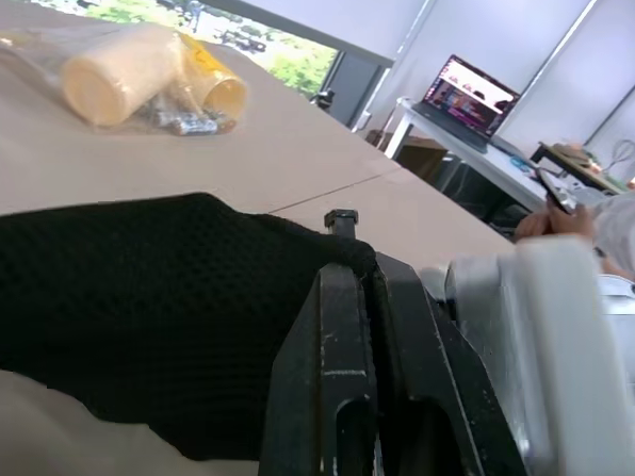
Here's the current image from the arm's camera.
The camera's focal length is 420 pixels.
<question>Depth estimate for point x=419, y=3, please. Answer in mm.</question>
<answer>1267</answer>
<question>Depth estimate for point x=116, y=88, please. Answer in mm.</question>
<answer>294</answer>
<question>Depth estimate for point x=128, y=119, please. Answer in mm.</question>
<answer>341</answer>
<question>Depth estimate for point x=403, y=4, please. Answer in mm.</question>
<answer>1206</answer>
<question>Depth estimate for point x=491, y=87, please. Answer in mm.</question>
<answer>1330</answer>
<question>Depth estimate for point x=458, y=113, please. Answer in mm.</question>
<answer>1380</answer>
